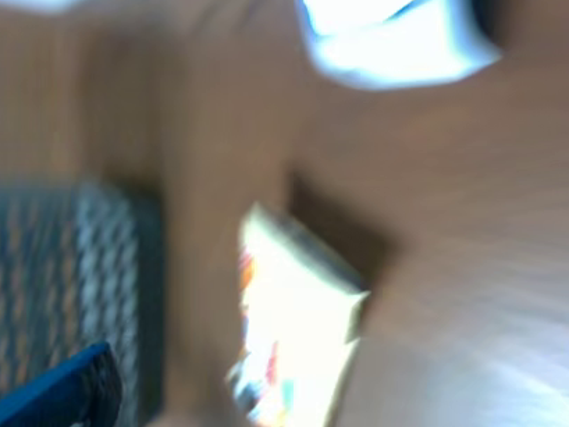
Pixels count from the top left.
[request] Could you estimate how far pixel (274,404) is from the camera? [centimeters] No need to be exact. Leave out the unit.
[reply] 39
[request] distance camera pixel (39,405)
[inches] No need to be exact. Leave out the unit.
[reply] 3
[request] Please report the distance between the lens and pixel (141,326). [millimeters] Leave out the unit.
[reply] 602
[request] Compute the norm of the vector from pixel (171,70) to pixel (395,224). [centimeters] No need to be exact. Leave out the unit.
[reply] 36
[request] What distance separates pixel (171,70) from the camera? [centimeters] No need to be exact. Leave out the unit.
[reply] 55
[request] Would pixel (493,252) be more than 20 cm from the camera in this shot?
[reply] Yes.
